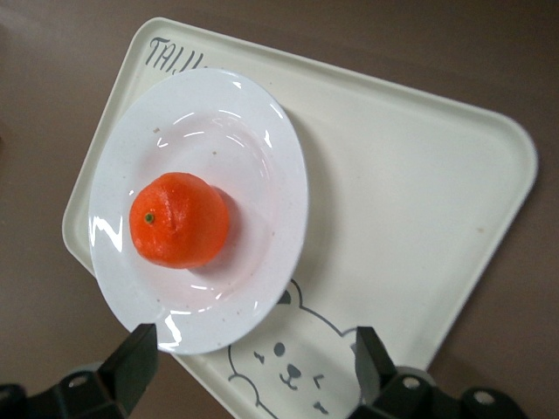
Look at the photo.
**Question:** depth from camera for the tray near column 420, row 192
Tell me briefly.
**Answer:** That's 0.22 m.

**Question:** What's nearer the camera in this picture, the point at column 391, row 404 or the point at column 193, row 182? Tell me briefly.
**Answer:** The point at column 391, row 404, by the look of it.

